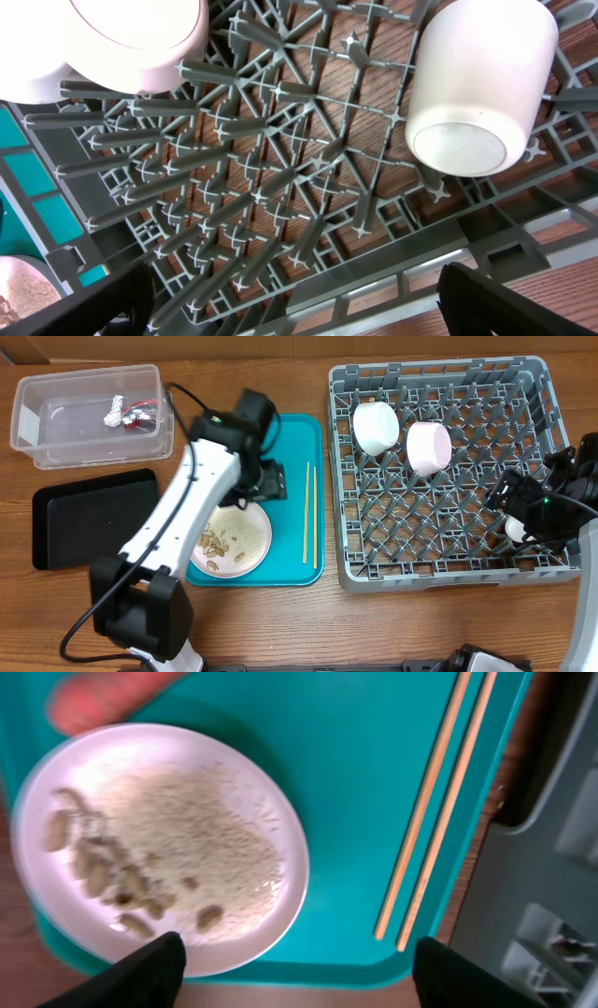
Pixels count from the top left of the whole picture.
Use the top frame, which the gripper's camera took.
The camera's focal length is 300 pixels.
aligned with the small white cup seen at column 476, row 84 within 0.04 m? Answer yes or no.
no
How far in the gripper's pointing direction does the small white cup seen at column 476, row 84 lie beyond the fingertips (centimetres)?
7.6 cm more.
